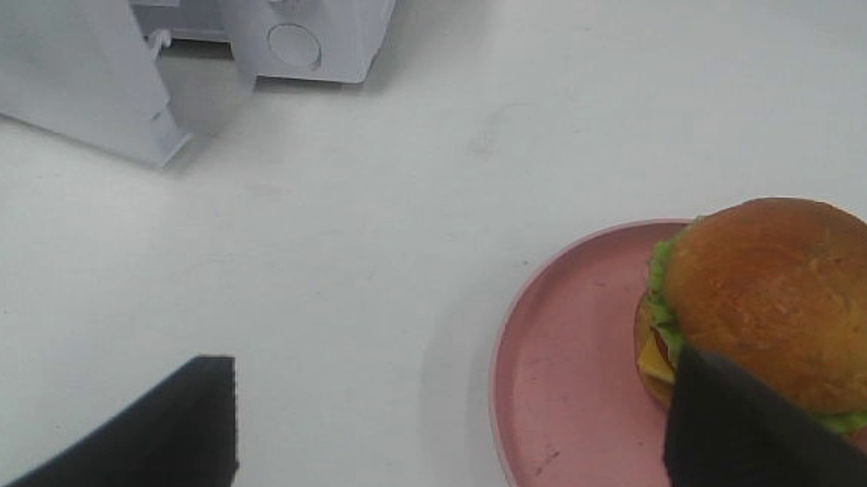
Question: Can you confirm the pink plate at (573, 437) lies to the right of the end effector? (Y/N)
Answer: Y

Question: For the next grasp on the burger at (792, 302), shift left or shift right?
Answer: Looks like right.

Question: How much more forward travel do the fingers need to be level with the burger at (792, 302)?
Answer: Roughly 17.0 cm.

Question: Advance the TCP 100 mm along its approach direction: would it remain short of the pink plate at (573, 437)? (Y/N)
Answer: Y

